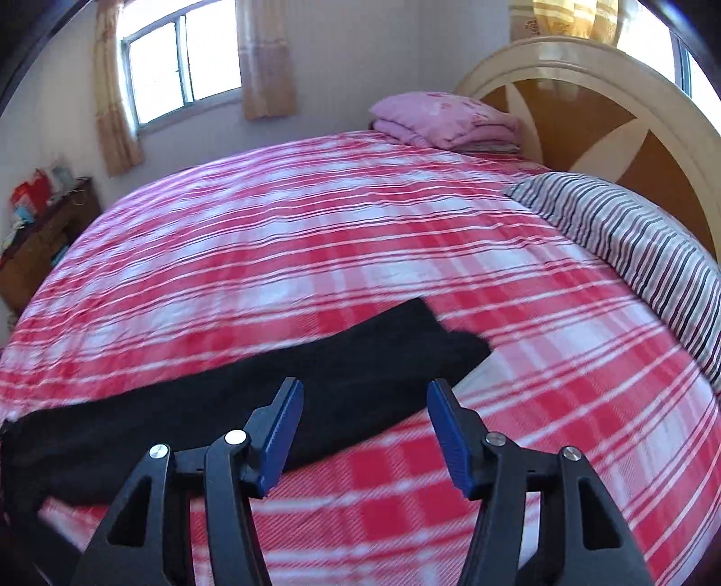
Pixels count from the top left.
Prompt: For this image, determine the depth of the folded pink blanket. Give it in cm. Round it.
Response: 70 centimetres

Prompt: Checking: how far is the spot at (307, 111) from the spot at (235, 289)? Give it in cm. Round it.
Response: 181 centimetres

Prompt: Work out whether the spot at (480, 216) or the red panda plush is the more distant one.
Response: I can't spot any red panda plush.

